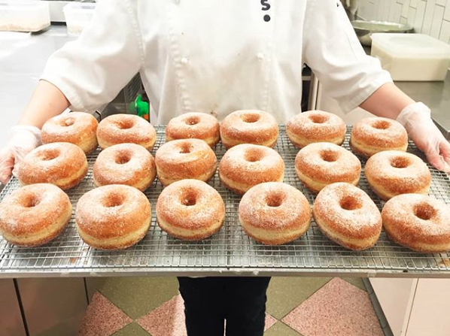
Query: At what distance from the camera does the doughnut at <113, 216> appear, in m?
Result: Relative to the camera, the doughnut at <113, 216> sits at a depth of 0.840m.
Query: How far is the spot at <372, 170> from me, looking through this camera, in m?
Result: The spot at <372, 170> appears at a camera distance of 0.924m.
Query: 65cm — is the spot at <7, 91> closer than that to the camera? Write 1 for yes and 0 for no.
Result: 0
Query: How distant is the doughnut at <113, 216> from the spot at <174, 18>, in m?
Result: As the crow flies, the spot at <174, 18> to the doughnut at <113, 216> is 0.340m.
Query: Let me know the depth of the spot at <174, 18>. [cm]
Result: The z-distance from the camera to the spot at <174, 18> is 101.4cm.
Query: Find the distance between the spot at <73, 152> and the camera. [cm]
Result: The z-distance from the camera to the spot at <73, 152> is 93.7cm.
